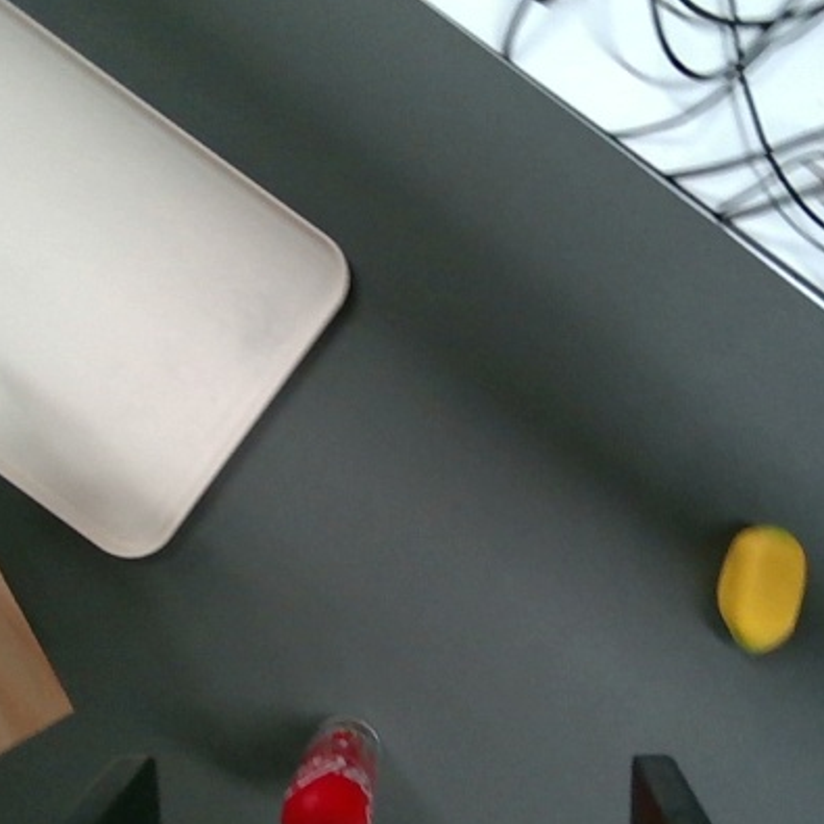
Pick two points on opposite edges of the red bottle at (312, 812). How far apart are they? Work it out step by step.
Physical span ≈ 5.0 cm
Edge pixels: (282, 810), (369, 818)
Apparent span = √((369 − 282)² + (818 − 810)²) = 87 px
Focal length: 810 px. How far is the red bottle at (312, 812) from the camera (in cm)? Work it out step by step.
Depth = focal length × physical span / apparent span = 810 × 5.0 / 87 = 46.6 cm
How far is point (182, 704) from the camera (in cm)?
57.8
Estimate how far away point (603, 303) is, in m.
0.578
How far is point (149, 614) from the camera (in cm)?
57.6
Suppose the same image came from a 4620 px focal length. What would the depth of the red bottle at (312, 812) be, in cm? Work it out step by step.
Depth = focal length × physical span / apparent span = 4620 × 5.0 / 87 = 265.5 cm
